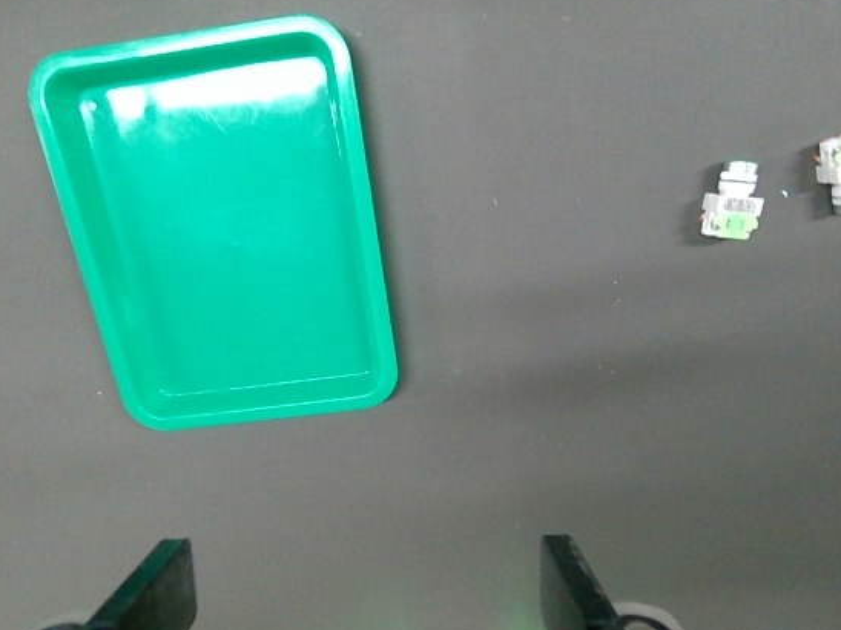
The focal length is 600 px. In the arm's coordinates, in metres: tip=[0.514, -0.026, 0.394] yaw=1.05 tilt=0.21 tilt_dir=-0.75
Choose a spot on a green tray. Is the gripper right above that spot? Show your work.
Green tray: at (206, 149)
Spot straight below the gripper: (416, 292)
Offset right in the picture: about -0.178 m
Offset up in the picture: about 0.128 m
Picture right, in the arm's axes = (cos(yaw), sin(yaw)) = (cos(1.05), sin(1.05)) = (0.498, 0.867)
Picture up, in the arm's axes = (-sin(yaw), cos(yaw)) = (-0.867, 0.498)
Move = offset right * picture right + offset up * picture up = -0.178 * (0.498, 0.867) + 0.128 * (-0.867, 0.498) = (-0.200, -0.091) m
Target = tip + move = (0.514, -0.026) + (-0.200, -0.091) = (0.314, -0.117) m
Length of the move = sqrt((-0.200)^2 + (-0.091)^2) = 0.220 m
Lined up (within 0.02 m)? 0.220 >= 0.02, so no
